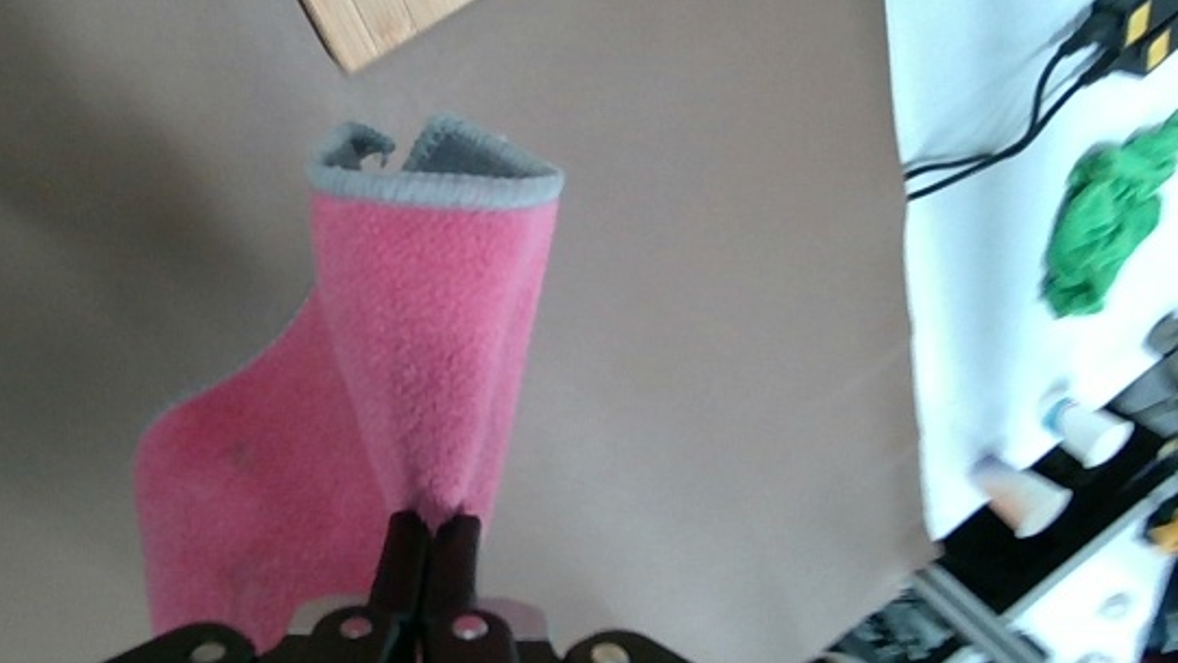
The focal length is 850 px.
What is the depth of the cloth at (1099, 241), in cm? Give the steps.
Real size ≈ 19.1 cm
Edges: (1076, 314), (1133, 138)
Size in pixels = sqrt((1133 - 1076)^2 + (314 - 138)^2) = 185 px
Distance from the camera = focal length * real size / size in pixels = 850 * 19.1 / 185 = 87.8 cm
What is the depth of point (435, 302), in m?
0.154
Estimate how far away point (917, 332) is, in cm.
81.5
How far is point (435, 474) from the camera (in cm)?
15.6
